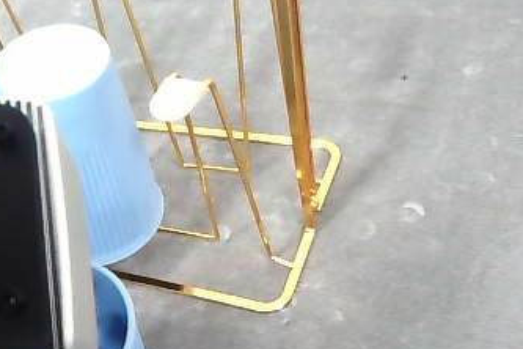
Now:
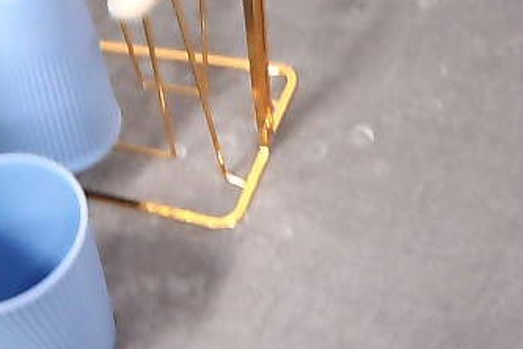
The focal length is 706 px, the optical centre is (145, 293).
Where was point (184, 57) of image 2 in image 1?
[223, 135]
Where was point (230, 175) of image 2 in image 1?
[275, 257]
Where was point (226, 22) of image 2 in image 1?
[266, 97]
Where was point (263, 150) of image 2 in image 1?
[308, 231]
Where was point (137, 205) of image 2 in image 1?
[182, 289]
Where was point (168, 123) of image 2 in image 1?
[211, 204]
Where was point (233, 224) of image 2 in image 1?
[281, 308]
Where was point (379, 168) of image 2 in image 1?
[432, 248]
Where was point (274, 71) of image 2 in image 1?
[316, 147]
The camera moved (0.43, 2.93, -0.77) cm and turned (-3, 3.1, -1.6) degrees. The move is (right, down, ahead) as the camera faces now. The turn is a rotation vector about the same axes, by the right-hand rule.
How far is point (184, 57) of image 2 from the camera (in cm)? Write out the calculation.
Match in image 1: (223, 135)
Lens distortion: small
Corrected for the turn = (223, 135) rotated by (3, -3.1, 1.6) degrees = (190, 98)
Disparity in y = 98 - 57 = 41 px
Pixels from centre = 98 - 293 = -195 px
Depth = (focal length * move down - pixels from centre * move ahead) / disparity = (706 * 2.93 - (-195) * (-0.77)) / 41 = (2068.58 - 150.15) / 41 = 1918.43 / 41 = 46.8 cm
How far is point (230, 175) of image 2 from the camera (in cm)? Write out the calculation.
Match in image 1: (275, 257)
Lens distortion: small
Corrected for the turn = (275, 257) rotated by (3, -3.1, 1.6) degrees = (238, 223)
Disparity in y = 223 - 175 = 48 px
Pixels from centre = 223 - 293 = -70 px
Depth = (focal length * move down - pixels from centre * move ahead) / disparity = (706 * 2.93 - (-70) * (-0.77)) / 48 = (2068.58 - 53.9) / 48 = 2014.68 / 48 = 42.0 cm
